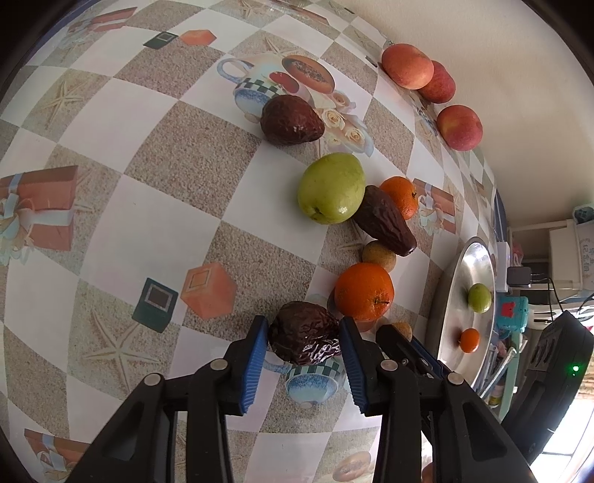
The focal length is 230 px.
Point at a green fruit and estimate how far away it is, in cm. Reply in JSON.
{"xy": [330, 191], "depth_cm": 11.5}
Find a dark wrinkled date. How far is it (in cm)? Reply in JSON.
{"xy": [304, 331], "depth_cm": 10.9}
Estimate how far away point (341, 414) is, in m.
0.153
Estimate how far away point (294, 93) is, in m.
0.142
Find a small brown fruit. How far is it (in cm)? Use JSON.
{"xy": [374, 252], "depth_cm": 15.2}
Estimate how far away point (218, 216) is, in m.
0.117
